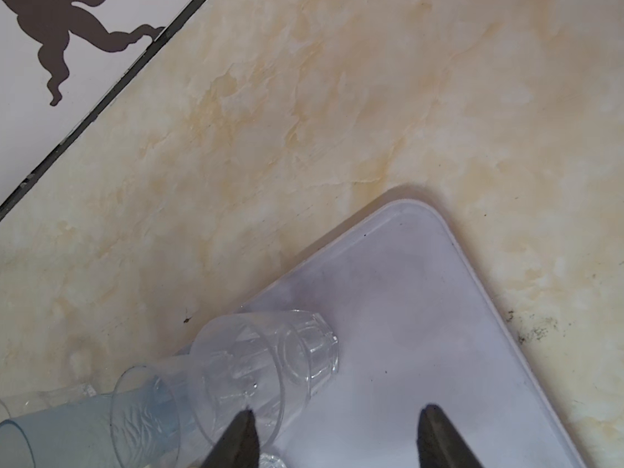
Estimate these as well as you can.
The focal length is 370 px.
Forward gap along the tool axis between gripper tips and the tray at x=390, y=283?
~17.2 cm
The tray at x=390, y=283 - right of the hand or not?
Yes
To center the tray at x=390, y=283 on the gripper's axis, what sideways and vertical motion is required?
Right 4.4 cm; down 8.5 cm
